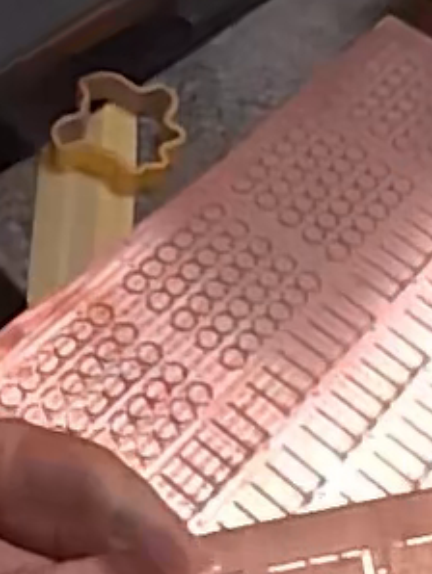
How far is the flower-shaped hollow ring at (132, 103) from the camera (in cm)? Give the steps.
Edge pixels: (56, 120), (169, 167)
True size ≈ 7.2 cm
Size in pixels = √((169 − 56)² + (167 − 120)²) = 122 px
Focal length ≈ 1110 px
Distance = focal length × true size ÷ size in pixels = 1110 × 7.2 ÷ 122 = 65.5 cm
